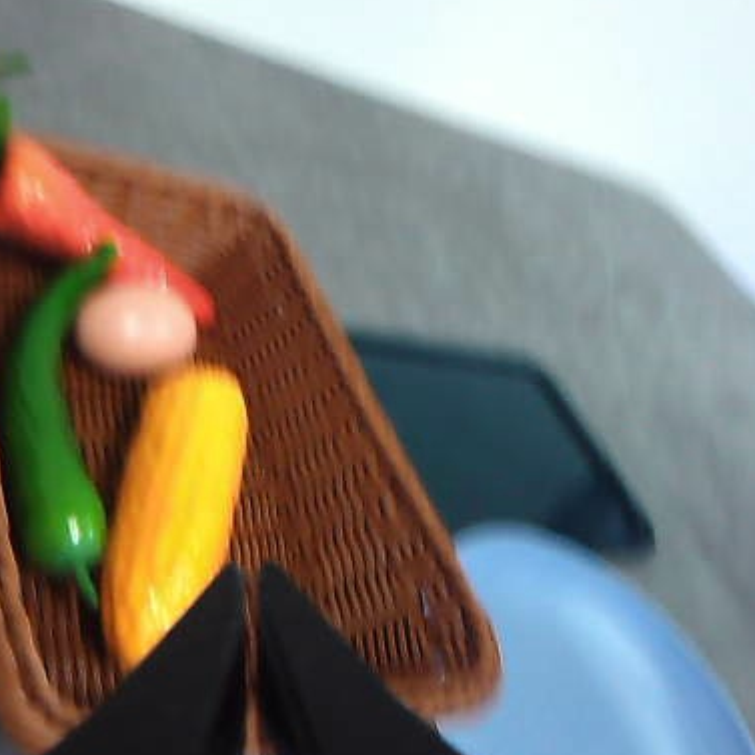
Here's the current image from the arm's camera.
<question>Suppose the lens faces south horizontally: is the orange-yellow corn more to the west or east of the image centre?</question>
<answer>East.</answer>
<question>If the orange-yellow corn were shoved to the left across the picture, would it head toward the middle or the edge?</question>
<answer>The edge.</answer>
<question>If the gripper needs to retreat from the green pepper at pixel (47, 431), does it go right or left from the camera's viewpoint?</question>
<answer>Right.</answer>
